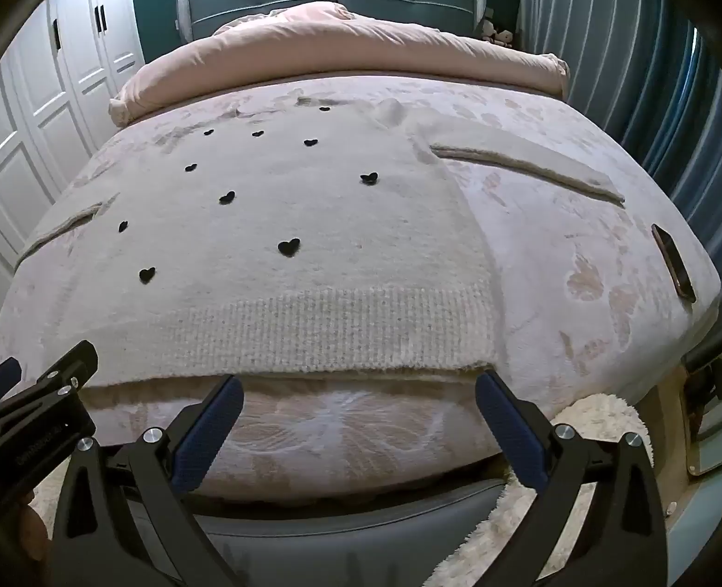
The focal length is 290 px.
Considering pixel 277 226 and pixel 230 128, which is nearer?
pixel 277 226

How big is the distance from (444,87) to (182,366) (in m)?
0.807

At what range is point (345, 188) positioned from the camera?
286 millimetres

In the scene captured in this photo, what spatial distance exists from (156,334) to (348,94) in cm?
58.4

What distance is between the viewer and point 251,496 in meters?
0.155

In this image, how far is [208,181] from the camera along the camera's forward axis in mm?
308

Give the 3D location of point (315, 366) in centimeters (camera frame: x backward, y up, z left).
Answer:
(-18.2, -4.8, 3.0)

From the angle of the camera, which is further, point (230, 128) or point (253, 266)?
point (230, 128)

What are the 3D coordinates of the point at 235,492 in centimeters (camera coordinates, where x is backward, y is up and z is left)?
(-15.3, -14.4, 9.0)

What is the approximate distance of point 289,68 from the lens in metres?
0.616

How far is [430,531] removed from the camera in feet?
0.492

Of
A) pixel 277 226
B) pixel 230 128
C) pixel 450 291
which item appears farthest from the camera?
pixel 230 128

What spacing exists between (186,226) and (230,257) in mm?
88

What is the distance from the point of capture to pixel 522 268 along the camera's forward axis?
0.790ft

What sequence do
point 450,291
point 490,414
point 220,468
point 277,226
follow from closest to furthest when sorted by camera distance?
point 490,414 < point 220,468 < point 450,291 < point 277,226

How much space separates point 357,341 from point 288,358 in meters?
0.048

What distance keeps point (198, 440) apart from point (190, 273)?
0.651 feet

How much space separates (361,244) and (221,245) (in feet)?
0.433

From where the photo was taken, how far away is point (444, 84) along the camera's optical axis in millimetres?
607

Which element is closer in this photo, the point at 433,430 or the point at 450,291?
the point at 433,430

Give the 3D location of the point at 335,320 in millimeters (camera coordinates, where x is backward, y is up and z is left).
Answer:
(-200, -19, 18)

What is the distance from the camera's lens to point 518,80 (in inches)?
27.48

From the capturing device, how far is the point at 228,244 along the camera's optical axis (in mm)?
243
